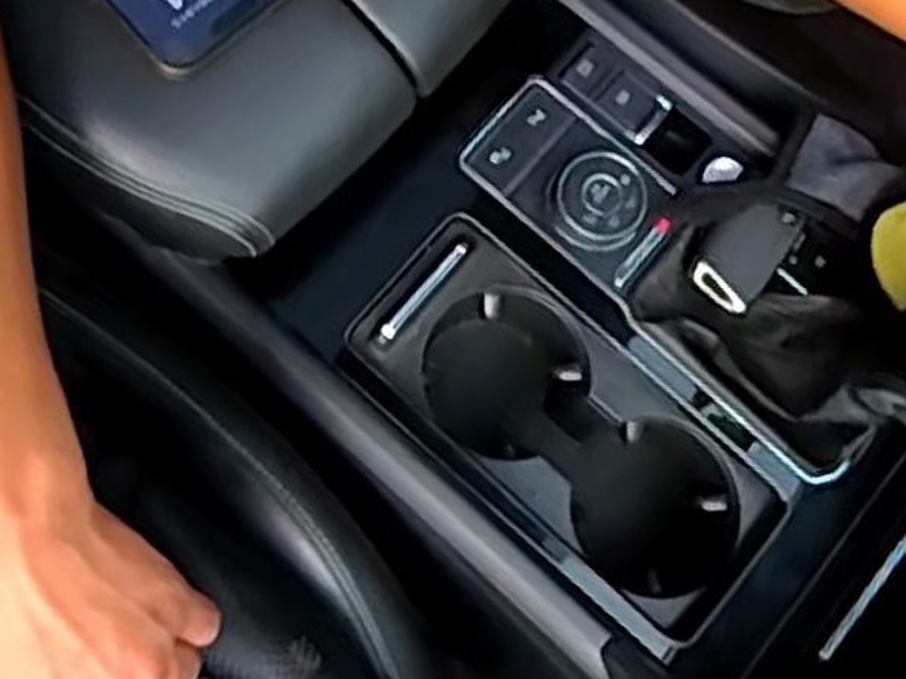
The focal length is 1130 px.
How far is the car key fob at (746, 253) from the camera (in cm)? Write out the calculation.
Edges: (776, 205), (708, 299)
Physical size ≈ 5.6 cm
Size in pixels = sqrt((776 - 708)^2 + (299 - 205)^2) = 116 px
Depth = focal length * physical size / size in pixels = 1130 * 5.6 / 116 = 54.6 cm
